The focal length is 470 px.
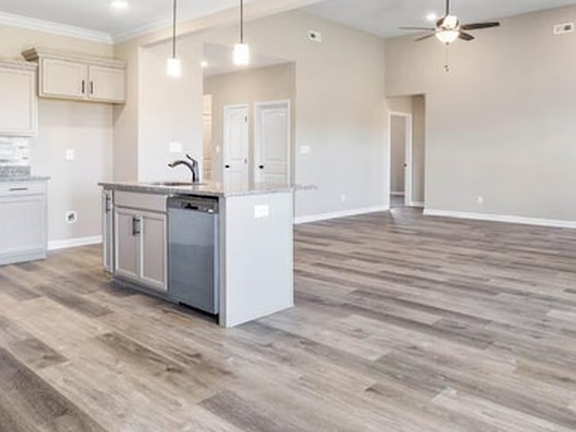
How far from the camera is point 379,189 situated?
30.5ft

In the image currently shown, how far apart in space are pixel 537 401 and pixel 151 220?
2912mm

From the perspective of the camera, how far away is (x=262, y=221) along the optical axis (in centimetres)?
342

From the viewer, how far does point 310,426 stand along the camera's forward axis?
2.11 meters

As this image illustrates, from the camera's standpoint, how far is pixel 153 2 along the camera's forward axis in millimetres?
4905

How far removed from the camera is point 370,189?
357 inches

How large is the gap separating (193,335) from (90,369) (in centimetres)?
64

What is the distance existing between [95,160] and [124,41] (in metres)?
1.61

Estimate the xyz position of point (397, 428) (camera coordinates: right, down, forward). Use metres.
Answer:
(0.48, 0.90, 2.06)

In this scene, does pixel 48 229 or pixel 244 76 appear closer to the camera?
pixel 48 229

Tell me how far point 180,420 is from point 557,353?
82.4 inches

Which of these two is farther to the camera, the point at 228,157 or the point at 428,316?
the point at 228,157

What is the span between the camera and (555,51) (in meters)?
6.74

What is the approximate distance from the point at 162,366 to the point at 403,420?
1346 millimetres

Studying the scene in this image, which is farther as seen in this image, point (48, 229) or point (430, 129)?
point (430, 129)

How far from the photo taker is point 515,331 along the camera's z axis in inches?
120

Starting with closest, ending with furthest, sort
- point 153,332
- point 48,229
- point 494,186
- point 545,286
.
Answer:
point 153,332 < point 545,286 < point 48,229 < point 494,186

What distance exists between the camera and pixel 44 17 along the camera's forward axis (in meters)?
5.60

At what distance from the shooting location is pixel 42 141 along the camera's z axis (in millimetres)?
5924

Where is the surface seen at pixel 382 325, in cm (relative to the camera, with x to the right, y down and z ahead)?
(66, 73, 323)

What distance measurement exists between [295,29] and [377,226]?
3442 mm

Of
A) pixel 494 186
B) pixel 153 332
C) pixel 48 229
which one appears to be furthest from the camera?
pixel 494 186

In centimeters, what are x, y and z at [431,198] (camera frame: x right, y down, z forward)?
(272, -35, 857)
